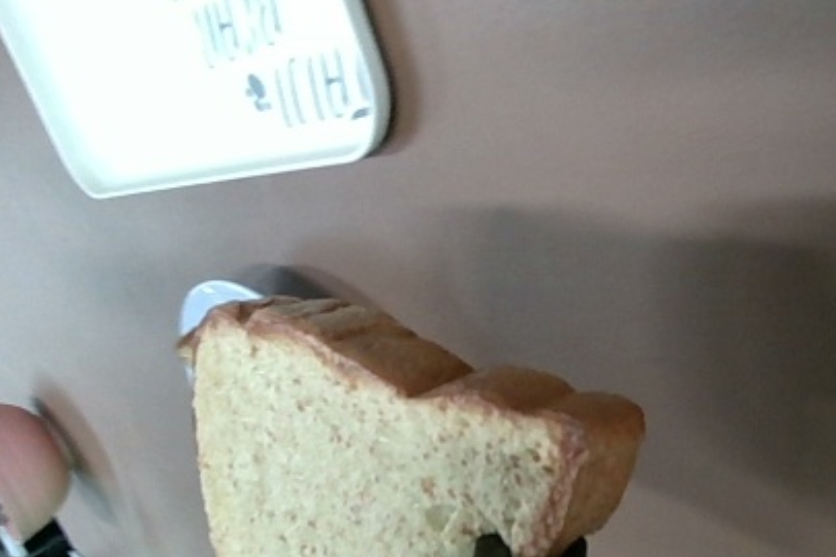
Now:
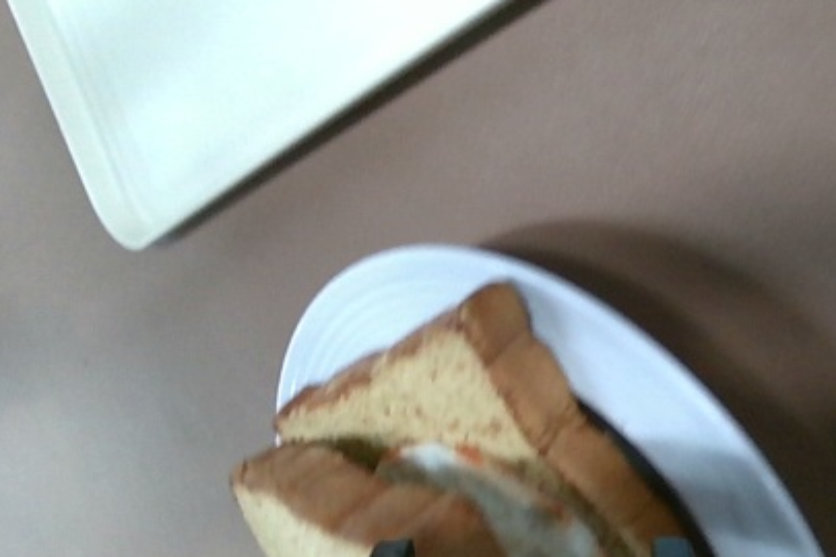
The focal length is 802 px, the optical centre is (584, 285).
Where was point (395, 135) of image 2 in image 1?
[238, 194]
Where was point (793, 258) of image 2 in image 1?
[405, 325]
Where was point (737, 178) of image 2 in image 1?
[383, 282]
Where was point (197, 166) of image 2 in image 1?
[129, 161]
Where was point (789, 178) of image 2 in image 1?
[400, 291]
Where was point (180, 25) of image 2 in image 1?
[112, 79]
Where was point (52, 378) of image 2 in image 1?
[40, 238]
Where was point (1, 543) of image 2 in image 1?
[7, 331]
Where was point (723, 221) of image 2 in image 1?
[380, 298]
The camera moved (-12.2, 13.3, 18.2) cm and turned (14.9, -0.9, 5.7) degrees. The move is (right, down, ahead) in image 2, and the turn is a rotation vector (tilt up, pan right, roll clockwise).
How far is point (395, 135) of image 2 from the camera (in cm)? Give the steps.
Same point in image 1: (238, 194)
Lens distortion: small
With the camera's turn undone = (238, 194) rotated by (-14.9, 0.9, -5.7) degrees = (253, 438)
Disparity in y = 438 - 135 = 303 px
Pixels from centre = 438 - 285 = 153 px
Depth = (focal length · move down - pixels from centre · move ahead) / disparity = (802 · 13.3 - 153 · 18.2) / 303 = (10666.6 - 2784.6) / 303 = 7882 / 303 = 26.0 cm
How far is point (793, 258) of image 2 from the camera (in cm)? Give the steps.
Same point in image 1: (405, 325)
Lens distortion: small
With the camera's turn undone = (405, 325) rotated by (-14.9, 0.9, -5.7) degrees = (425, 559)
Disparity in x = 425 - 793 = -368 px
Pixels from centre = 425 - 584 = -159 px
Depth = (focal length · move right - pixels from centre · move ahead) / disparity = (802 · (-12.2) - (-159) · 18.2) / (-368) = (-9784.4 - (-2893.8)) / (-368) = -6890.6 / (-368) = 18.7 cm
